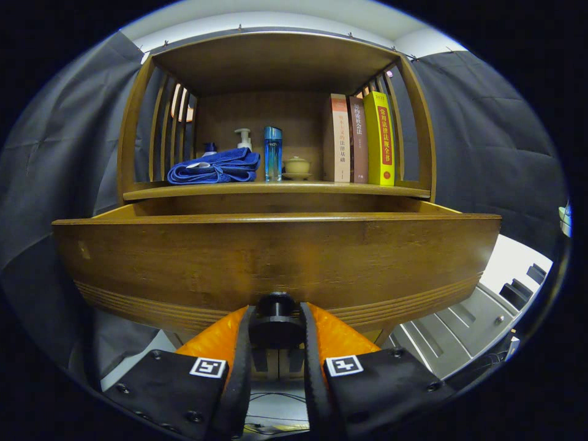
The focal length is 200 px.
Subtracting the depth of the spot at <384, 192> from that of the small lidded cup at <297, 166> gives 24.4 centimetres.
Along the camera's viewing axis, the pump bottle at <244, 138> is 54.5 centimetres out.
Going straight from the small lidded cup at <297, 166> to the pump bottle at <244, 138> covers 19.3 centimetres.
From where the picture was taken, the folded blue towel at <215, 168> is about 35.1 centimetres away.
